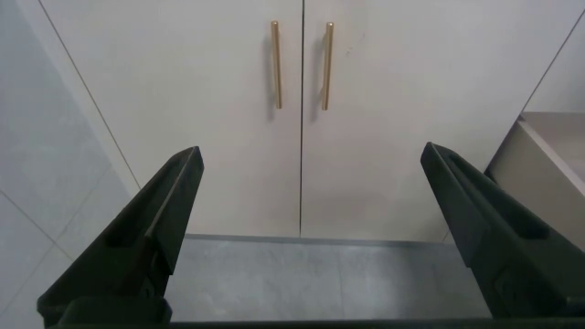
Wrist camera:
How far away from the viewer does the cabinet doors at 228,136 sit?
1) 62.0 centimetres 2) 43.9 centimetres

1

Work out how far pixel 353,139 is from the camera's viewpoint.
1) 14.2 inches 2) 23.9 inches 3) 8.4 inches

2

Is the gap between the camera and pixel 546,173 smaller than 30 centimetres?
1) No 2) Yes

1

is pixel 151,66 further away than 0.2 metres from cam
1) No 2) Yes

2

